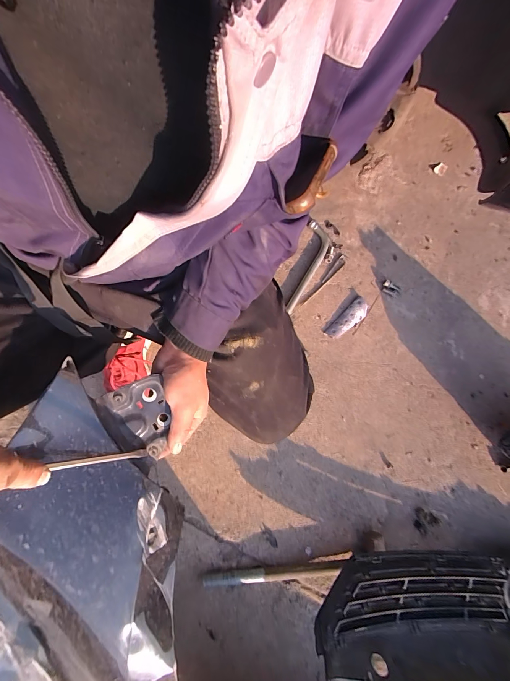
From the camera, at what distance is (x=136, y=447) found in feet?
1.213

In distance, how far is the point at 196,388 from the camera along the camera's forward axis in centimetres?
37.0

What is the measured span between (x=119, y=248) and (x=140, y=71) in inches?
4.51

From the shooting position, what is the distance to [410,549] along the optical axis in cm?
61.7

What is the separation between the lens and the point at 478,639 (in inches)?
21.33

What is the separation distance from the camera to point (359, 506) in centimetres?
66.2

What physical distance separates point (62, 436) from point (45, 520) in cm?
8.2

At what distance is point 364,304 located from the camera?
0.791 metres

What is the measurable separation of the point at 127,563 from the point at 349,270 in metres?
0.800

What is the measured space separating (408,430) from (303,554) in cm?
37.9

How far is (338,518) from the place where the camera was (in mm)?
654

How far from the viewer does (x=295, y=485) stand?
0.672m

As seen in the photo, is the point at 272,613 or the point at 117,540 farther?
the point at 272,613

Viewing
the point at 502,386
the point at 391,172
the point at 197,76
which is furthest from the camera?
the point at 391,172

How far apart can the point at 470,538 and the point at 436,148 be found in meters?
1.149

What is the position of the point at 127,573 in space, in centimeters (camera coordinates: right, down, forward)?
(-14.2, 26.0, 31.4)

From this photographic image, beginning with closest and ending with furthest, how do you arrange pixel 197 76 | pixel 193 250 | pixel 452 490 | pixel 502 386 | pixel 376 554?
pixel 197 76, pixel 193 250, pixel 376 554, pixel 452 490, pixel 502 386

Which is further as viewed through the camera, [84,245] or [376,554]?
[376,554]

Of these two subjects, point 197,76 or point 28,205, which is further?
point 28,205

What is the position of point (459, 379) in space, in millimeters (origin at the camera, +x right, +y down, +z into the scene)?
(537, 104, 763)

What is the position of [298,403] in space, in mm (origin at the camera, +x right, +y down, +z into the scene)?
(68, 100, 457)

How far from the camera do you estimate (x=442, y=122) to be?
1029mm

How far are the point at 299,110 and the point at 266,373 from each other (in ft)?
1.033
